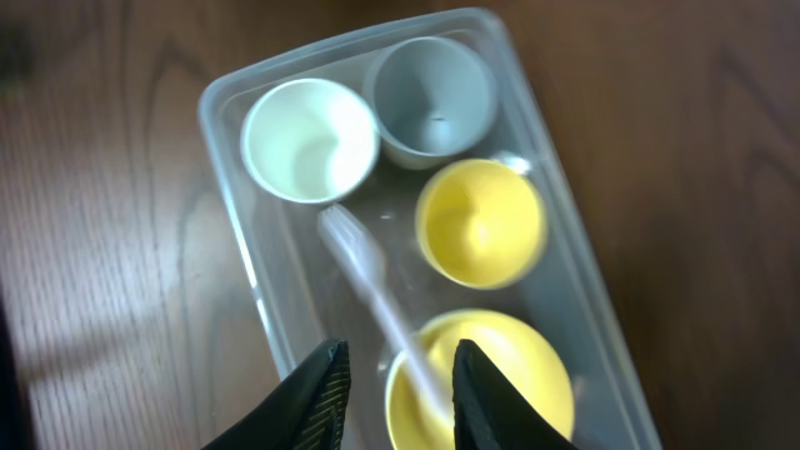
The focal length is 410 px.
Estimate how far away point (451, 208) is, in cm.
26.7
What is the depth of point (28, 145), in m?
0.311
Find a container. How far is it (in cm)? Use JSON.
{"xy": [313, 310], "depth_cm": 31.6}
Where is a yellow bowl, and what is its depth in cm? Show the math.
Position in the image: (481, 224)
Opposite edges: (425, 187), (535, 260)
Size in pixels = √((535 - 425)² + (260 - 187)²) = 132 px
True size ≈ 7.8 cm
Distance from the camera = focal length · true size / size in pixels = 410 · 7.8 / 132 = 24.2 cm
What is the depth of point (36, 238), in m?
0.306
